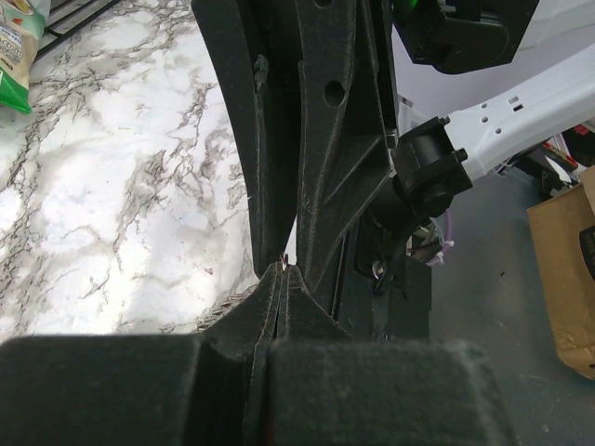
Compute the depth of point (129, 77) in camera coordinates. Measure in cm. 44.4 cm
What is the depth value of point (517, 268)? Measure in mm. 574 mm
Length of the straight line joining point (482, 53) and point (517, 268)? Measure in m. 0.456 m
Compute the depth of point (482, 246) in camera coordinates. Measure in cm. 56.7 cm
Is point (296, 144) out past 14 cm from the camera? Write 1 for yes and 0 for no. 1
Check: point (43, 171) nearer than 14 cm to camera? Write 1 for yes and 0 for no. 0
